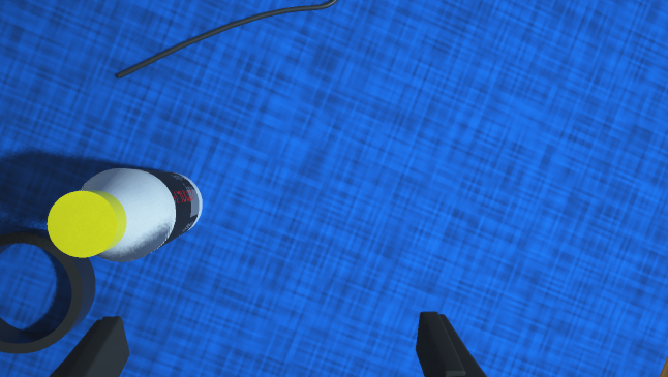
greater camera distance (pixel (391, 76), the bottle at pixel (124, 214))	Pixel (391, 76)
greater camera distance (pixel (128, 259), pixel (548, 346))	Pixel (548, 346)
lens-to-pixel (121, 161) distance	33 centimetres
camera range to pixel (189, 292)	34 centimetres
